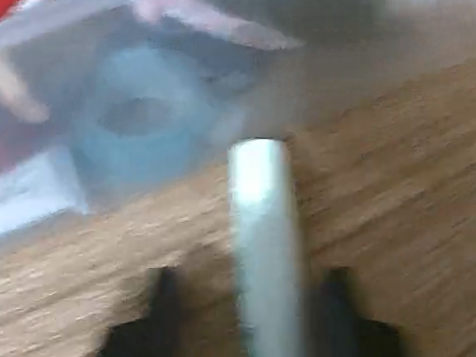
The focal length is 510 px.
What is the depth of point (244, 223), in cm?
13.0
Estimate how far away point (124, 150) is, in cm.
12.4
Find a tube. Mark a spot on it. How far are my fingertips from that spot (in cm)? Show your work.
Where the fingertips would meet: pixel (253, 291), depth: about 13.1 cm
Tube: pixel (276, 349), depth: about 11.3 cm
Ahead = object depth - fingertip depth = 11.3 - 13.1 = -1.8 cm
Right of the fingertips: about 0.5 cm
Down from the fingertips: about 1.0 cm
Distance = sqrt(ahead^2 + right^2 + down^2) = sqrt((-1.8)^2 + 0.5^2 + 1.0^2) = 2.1 cm
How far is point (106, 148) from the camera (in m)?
0.120
